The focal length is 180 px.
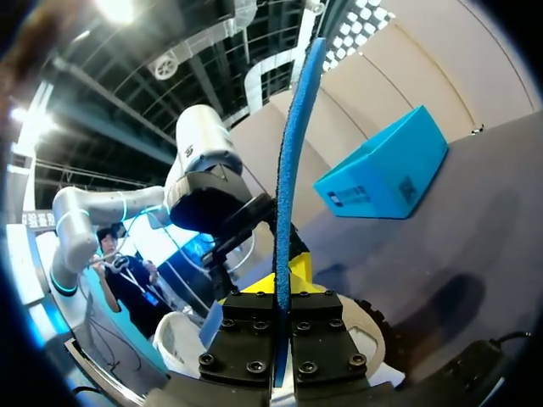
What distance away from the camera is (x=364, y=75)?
1610 mm

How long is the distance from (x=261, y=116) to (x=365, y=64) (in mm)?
1538

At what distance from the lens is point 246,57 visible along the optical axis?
3.393m

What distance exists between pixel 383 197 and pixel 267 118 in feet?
5.796

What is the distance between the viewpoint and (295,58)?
4.044 metres

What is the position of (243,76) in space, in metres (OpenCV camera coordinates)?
(-1.181, -3.868, 4.097)

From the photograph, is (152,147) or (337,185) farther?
(152,147)

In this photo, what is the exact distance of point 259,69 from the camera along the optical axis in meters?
3.875

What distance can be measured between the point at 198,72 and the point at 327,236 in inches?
192.55

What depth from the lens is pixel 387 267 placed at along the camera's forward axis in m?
0.224

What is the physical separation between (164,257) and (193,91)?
4442 mm

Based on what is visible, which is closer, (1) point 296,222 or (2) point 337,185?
(2) point 337,185

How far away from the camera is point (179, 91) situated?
3.288 meters

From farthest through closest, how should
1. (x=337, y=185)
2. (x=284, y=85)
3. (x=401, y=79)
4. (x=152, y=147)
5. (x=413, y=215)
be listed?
1. (x=284, y=85)
2. (x=152, y=147)
3. (x=401, y=79)
4. (x=337, y=185)
5. (x=413, y=215)

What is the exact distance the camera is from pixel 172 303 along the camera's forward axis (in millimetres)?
1887

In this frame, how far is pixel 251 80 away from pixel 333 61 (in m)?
2.383

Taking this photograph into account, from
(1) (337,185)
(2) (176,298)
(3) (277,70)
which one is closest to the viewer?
(1) (337,185)

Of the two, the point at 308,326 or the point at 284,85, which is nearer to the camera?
the point at 308,326

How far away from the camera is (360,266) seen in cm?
27.9

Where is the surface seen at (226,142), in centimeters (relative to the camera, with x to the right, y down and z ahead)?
(-8.6, -10.1, 24.7)

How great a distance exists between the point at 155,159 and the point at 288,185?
610.0 cm

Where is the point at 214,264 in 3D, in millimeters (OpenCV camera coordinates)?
(-89, 71, 210)

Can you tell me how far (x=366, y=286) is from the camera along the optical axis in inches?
8.88
